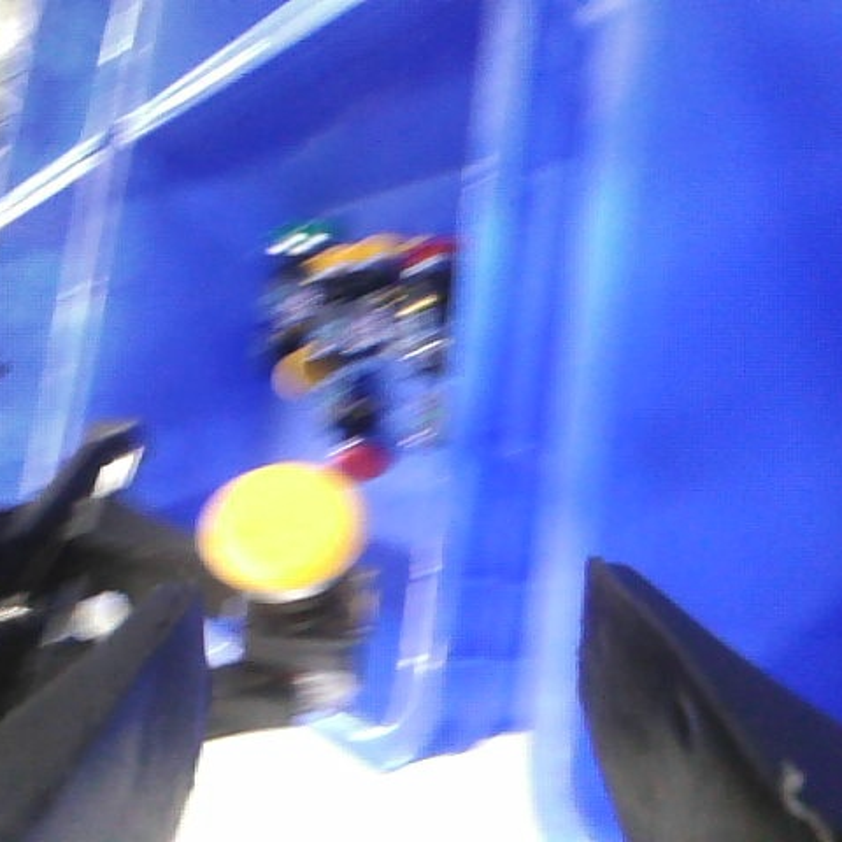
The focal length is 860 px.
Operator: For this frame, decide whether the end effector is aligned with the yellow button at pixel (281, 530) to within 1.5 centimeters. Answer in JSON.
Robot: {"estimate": false}
